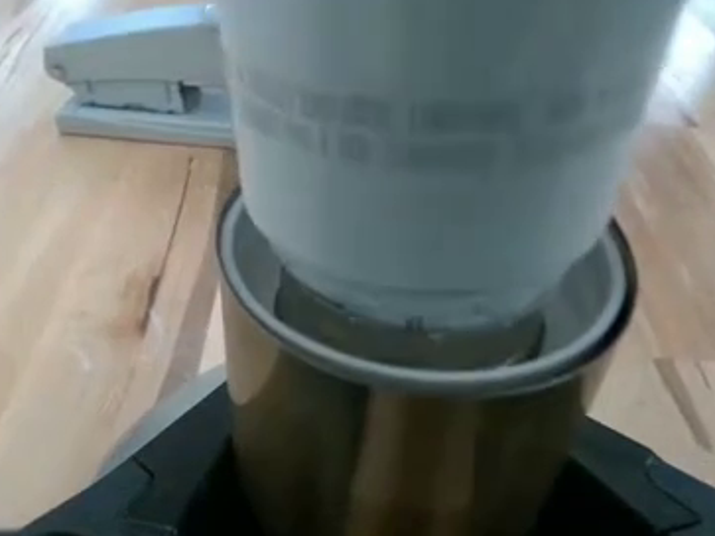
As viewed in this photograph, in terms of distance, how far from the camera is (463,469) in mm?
60

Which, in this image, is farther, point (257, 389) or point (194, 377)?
point (194, 377)

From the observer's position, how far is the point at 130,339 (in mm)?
152

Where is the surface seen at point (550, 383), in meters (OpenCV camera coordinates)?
(0.017, 0.010, 0.056)

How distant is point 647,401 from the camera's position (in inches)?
5.75

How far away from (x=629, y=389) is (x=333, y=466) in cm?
10.8

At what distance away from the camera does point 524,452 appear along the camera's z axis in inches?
2.42

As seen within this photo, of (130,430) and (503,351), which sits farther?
(130,430)

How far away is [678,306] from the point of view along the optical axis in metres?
0.17

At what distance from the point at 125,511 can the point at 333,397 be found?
24 millimetres

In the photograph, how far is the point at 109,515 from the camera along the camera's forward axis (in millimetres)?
58

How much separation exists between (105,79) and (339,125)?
196 mm

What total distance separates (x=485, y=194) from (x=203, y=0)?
1.062 feet

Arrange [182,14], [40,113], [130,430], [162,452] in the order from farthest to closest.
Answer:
1. [40,113]
2. [182,14]
3. [130,430]
4. [162,452]

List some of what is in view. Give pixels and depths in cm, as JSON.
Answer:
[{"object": "brass socket", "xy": [416, 473], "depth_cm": 6.0}]

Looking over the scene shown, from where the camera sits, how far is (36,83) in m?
0.25

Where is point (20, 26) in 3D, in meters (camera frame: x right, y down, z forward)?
(-0.160, -0.114, 0.299)

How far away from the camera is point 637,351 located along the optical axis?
15.8 cm
